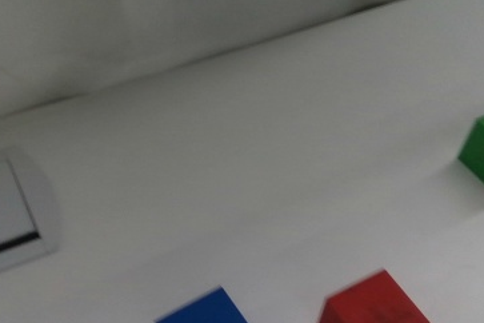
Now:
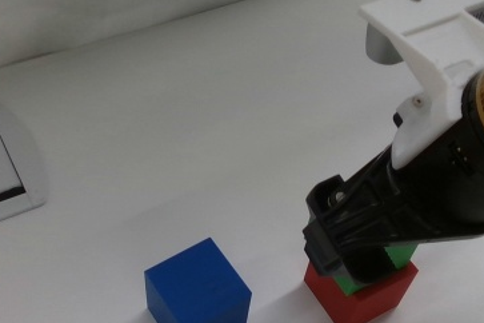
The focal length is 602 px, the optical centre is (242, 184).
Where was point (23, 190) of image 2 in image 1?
[38, 235]
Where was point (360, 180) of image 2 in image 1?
moved
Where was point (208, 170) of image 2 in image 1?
[220, 216]
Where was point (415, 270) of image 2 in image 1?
[426, 322]
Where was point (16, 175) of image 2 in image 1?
[31, 220]
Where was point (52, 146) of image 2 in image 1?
[67, 190]
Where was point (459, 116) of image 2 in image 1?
moved
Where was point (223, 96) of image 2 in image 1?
[236, 142]
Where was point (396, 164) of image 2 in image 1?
moved
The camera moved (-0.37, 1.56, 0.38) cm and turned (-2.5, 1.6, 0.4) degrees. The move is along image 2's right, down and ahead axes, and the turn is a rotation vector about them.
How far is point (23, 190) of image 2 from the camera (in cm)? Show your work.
Match in image 1: (38, 235)
Lens distortion: small
With the camera's turn undone = (38, 235) rotated by (2.5, -1.6, -0.4) degrees = (20, 210)
Parallax in y = 210 - 190 = 20 px
Pixels from centre = 210 - 184 = 26 px
Depth = (focal length * move down - pixels from centre * move ahead) / parallax = (602 * 1.56 - 26 * 0.38) / 20 = (939.12 - 9.88) / 20 = 929.24 / 20 = 46.5 cm
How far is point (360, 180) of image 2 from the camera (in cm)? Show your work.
Match in image 1: it moved, so can't triangulate
Estimated depth ≈ 29.4 cm
